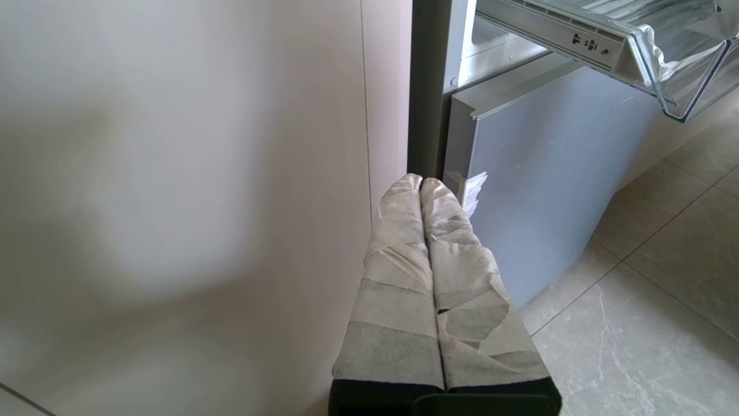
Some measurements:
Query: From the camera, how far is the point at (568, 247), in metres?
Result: 1.051 m
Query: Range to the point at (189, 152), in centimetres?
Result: 39.5 cm
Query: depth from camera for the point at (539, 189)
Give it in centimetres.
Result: 72.4 cm
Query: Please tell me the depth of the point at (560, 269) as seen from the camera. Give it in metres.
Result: 1.138 m
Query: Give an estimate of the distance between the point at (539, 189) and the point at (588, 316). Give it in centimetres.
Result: 60.7 cm
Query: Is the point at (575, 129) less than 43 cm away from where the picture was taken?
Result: no
